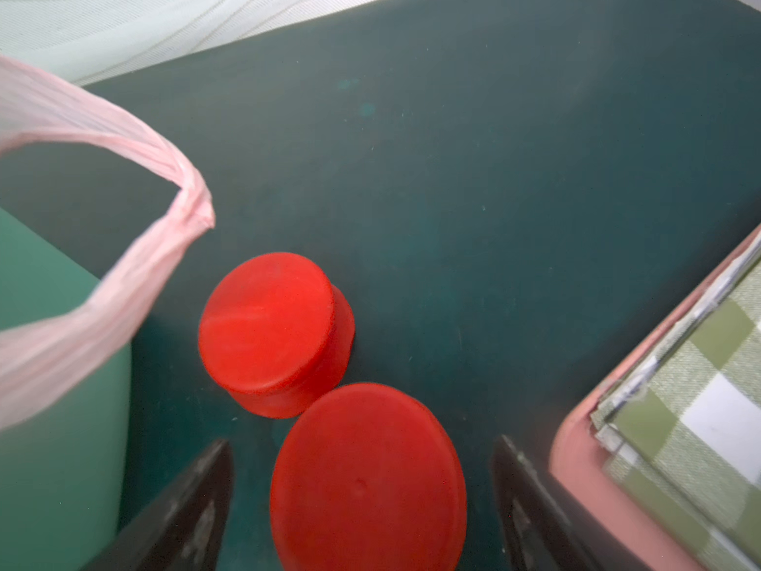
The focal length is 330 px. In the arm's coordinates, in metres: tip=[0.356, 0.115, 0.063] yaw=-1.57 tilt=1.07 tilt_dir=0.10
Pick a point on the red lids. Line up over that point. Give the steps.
Red lids: pixel (268, 328)
Where the gripper would land: (361, 457)
Gap right in the image ≈ -0.041 m
Gap up in the image ≈ 0.046 m
Image right, in the arm's axes = (cos(yaw), sin(yaw)) = (cos(-1.57), sin(-1.57)) = (0.001, -1.000)
Image up, in the arm's axes = (-sin(yaw), cos(yaw)) = (1.000, 0.001)
Move = gap right · image right + gap up · image up = -0.041 · (0.001, -1.000) + 0.046 · (1.000, 0.001) = (0.046, 0.041) m
Target = tip + move = (0.356, 0.115) + (0.046, 0.041) = (0.402, 0.156) m
Distance to move = √(0.046² + 0.041²) = 0.062 m
Lined up to begin with (within 0.02 m)? 0.062 ≥ 0.02, so no
